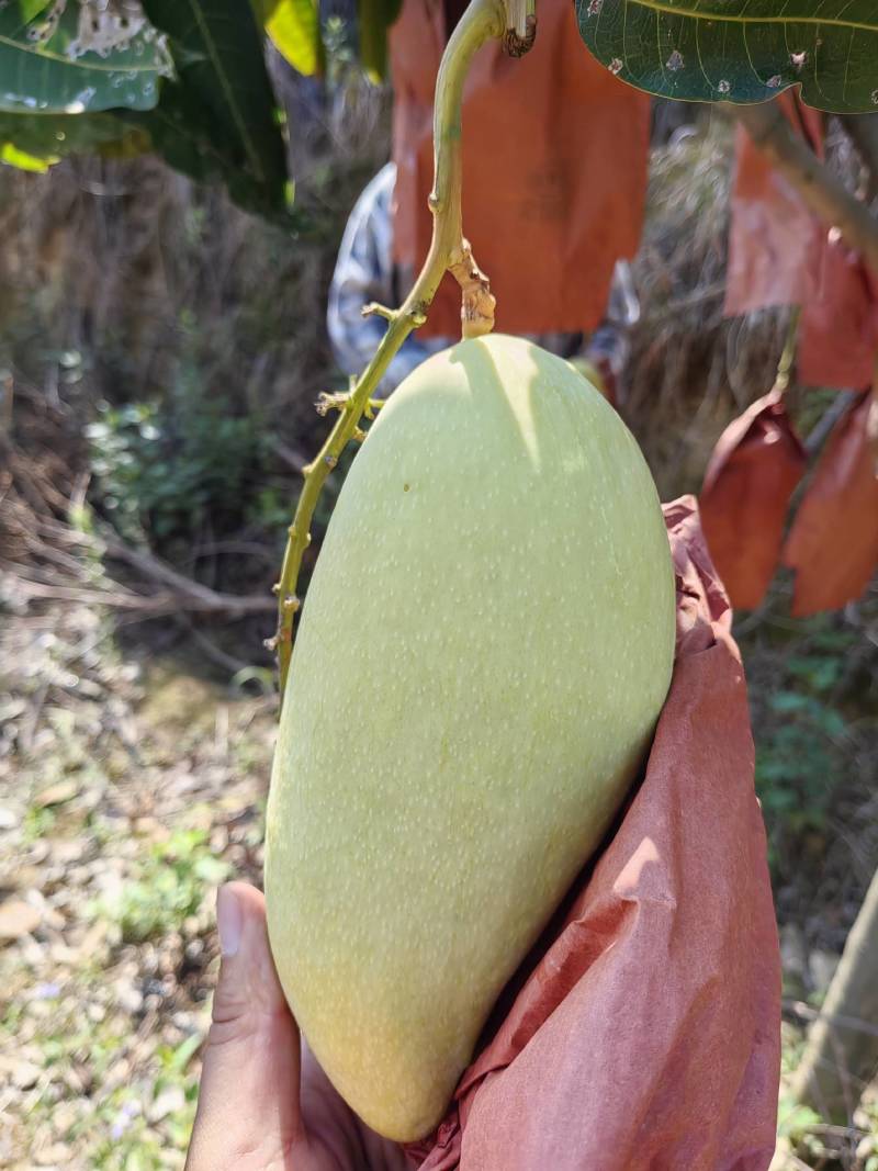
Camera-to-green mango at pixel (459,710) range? 0.232m
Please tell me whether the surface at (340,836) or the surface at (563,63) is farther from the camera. The surface at (563,63)
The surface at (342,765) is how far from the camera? 0.240m
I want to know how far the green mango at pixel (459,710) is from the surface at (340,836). 0.038m
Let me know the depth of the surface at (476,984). 0.243m
